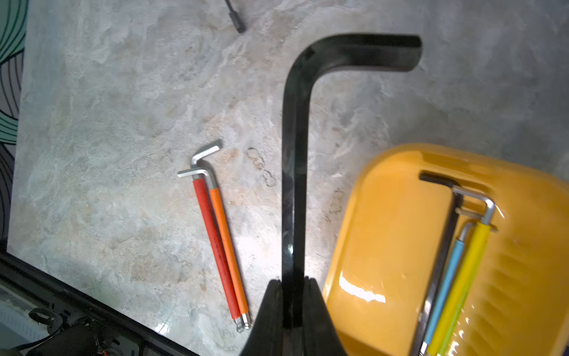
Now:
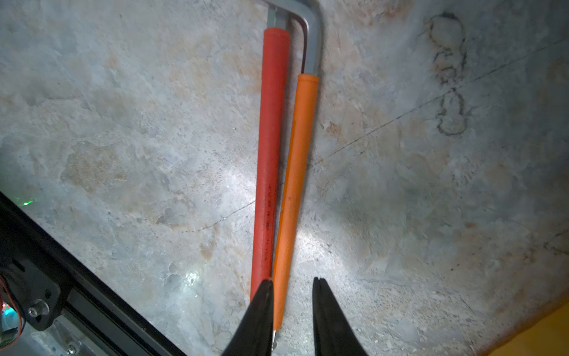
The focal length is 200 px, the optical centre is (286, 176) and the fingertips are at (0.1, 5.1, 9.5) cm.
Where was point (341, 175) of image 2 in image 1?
[243, 220]
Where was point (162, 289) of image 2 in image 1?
[189, 321]
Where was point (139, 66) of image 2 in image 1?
[154, 212]
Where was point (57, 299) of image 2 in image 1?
[138, 354]
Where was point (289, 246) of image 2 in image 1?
[233, 263]
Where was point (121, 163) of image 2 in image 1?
[155, 258]
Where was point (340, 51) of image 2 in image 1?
[222, 174]
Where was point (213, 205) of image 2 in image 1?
[199, 260]
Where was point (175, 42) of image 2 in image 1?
[165, 196]
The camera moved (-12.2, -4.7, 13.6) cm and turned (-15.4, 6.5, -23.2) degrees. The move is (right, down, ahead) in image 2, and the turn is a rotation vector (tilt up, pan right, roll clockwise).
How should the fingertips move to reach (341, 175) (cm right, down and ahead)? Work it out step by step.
Same point in image 1: (243, 220)
Lens distortion: small
With the camera's turn undone = (243, 220) rotated by (15.4, -6.5, 23.2) degrees = (216, 142)
Shift in x = 216 − 341 = -125 px
Pixels from centre = 216 − 286 = -70 px
Depth = (focal length × move right − pixels from centre × move ahead) ÷ shift = (200 × (-12.2) − (-70) × 13.6) ÷ (-125) = (-2440 − (-952)) ÷ (-125) = -1488 ÷ (-125) = 11.9 cm
Right of the camera = (x − centre x) × depth ÷ focal length = (341 − 286) × 11.9 ÷ 200 = 3.3 cm
Down from the camera = (y − centre y) × depth ÷ focal length = (175 − 176) × 11.9 ÷ 200 = -0.1 cm
From the fingertips = (right, down, depth) − fingertips = (3.3, -0.1, 11.9) − (0.1, 5.1, 9.5) = (3.2, -5.2, 2.4) cm
Between the fingers? no
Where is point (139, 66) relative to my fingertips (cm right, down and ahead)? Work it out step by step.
Same point in image 1: (154, 212)
Lens distortion: small, but non-square pixels can throw off triangulation
Depth by eye ≈ 12.9 cm
Right of the camera ≈ -9.5 cm
Down from the camera ≈ -6.6 cm
From the fingertips = (right, down, depth) − fingertips = (-9.5, -6.6, 12.9) − (0.1, 5.1, 9.5) = (-9.6, -11.7, 3.4) cm
Between the fingers? no
